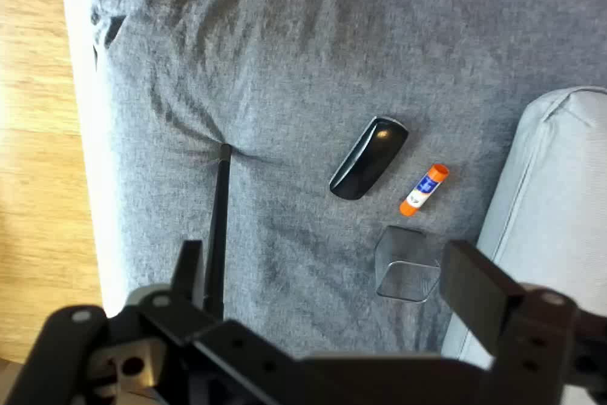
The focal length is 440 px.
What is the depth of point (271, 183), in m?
0.788
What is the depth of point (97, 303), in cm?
157.0
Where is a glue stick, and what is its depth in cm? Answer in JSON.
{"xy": [424, 189], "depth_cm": 74.3}
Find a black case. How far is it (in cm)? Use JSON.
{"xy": [370, 158], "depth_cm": 71.5}
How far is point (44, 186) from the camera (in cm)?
136.9
